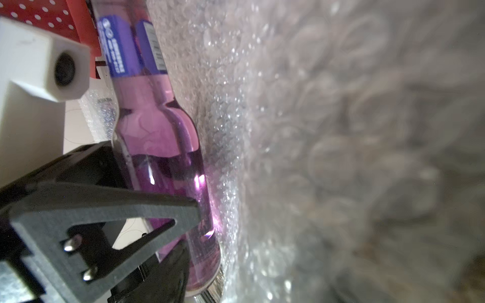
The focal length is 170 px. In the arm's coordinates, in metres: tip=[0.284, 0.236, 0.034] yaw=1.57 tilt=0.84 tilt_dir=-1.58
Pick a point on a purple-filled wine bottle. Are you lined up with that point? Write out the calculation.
Purple-filled wine bottle: at (139, 65)
Spot straight below the gripper: (271, 222)
Offset right in the image ≈ -0.072 m
Offset up in the image ≈ 0.085 m
Image right, in the arm's axes = (cos(yaw), sin(yaw)) = (cos(1.57), sin(1.57)) = (0.001, 1.000)
Image up, in the arm's axes = (-sin(yaw), cos(yaw)) = (-1.000, 0.001)
Move = offset right × image right + offset up × image up = -0.072 × (0.001, 1.000) + 0.085 × (-1.000, 0.001) = (-0.085, -0.072) m
Goal = tip + move = (0.284, 0.236) + (-0.085, -0.072) = (0.199, 0.164) m
Length of the move = √((-0.085)² + (-0.072)²) = 0.111 m
Lined up (within 0.02 m)? 0.111 ≥ 0.02, so no
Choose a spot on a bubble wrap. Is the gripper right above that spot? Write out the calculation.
Bubble wrap: at (331, 96)
Spot straight below the gripper: (271, 222)
Offset right in the image ≈ 0.020 m
Offset up in the image ≈ 0.077 m
Image right, in the arm's axes = (cos(yaw), sin(yaw)) = (cos(1.57), sin(1.57)) = (0.001, 1.000)
Image up, in the arm's axes = (-sin(yaw), cos(yaw)) = (-1.000, 0.001)
Move = offset right × image right + offset up × image up = 0.020 × (0.001, 1.000) + 0.077 × (-1.000, 0.001) = (-0.077, 0.020) m
Goal = tip + move = (0.284, 0.236) + (-0.077, 0.020) = (0.207, 0.256) m
Length of the move = √((-0.077)² + 0.020²) = 0.080 m
Lined up (within 0.02 m)? 0.080 ≥ 0.02, so no
